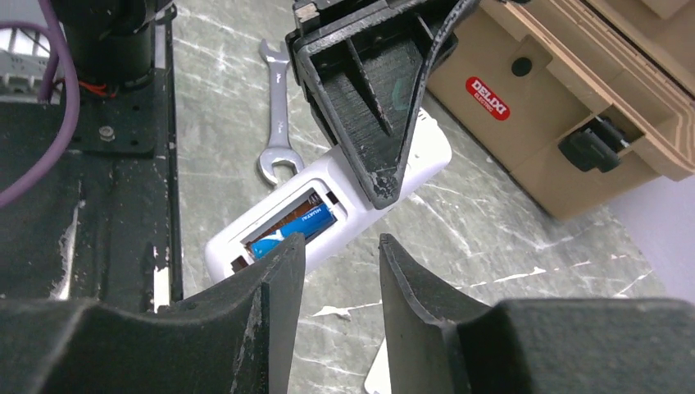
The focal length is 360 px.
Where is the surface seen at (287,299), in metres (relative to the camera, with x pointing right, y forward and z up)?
(-0.020, 0.108, -0.031)

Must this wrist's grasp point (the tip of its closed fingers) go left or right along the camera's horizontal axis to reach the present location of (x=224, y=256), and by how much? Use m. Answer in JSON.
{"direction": "left", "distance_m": 0.057}

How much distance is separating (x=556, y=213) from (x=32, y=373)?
0.589 meters

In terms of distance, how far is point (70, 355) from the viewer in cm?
3.2

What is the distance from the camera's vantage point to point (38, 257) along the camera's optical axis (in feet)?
0.781

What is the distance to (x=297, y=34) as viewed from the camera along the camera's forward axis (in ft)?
0.548

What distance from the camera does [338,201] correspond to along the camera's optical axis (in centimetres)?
17.6

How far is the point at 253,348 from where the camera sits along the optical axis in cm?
7.5

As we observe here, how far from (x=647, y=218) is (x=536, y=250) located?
11.06 inches

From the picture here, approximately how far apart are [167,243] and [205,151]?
0.330 feet

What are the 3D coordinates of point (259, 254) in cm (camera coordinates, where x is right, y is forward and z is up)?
(-4.6, 17.3, -2.9)

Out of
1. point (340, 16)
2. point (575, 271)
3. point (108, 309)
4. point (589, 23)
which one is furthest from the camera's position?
point (589, 23)

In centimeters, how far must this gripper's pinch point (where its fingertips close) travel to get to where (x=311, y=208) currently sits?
3.4

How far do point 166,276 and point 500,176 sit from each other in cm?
46.1

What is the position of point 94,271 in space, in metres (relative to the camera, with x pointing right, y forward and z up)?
(-0.184, 0.250, -0.054)

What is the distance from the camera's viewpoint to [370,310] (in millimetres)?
329

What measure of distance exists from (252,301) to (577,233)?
59.6 cm

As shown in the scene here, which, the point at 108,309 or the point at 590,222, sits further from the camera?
the point at 590,222

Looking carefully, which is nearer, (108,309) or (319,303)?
(108,309)

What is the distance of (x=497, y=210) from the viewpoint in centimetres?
49.2

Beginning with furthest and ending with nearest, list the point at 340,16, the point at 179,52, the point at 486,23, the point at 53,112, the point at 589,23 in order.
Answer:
the point at 589,23 → the point at 486,23 → the point at 179,52 → the point at 53,112 → the point at 340,16

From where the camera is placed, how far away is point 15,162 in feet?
0.860

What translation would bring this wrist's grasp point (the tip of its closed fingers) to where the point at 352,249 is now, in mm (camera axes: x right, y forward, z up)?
(4, 206, -36)

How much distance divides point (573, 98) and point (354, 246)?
322 millimetres

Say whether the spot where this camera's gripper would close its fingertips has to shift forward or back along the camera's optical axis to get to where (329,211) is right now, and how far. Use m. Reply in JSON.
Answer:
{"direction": "forward", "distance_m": 0.027}

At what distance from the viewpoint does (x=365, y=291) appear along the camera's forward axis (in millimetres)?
337

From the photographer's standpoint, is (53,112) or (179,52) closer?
(53,112)
